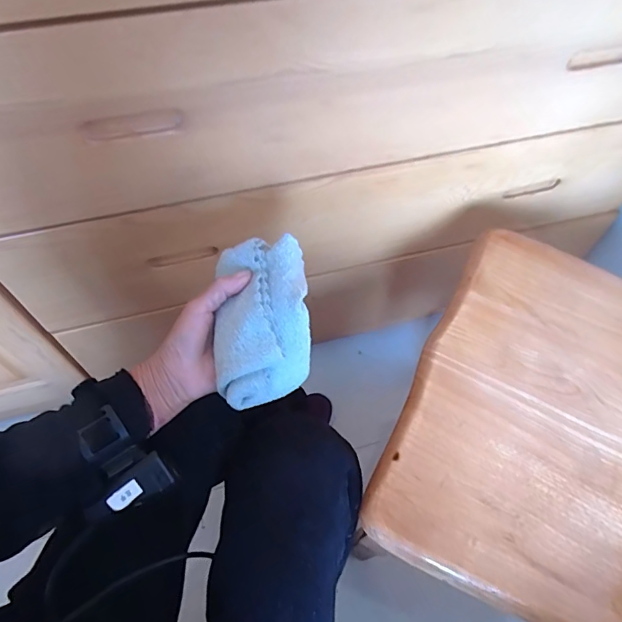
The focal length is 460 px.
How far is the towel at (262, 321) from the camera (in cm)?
39.1
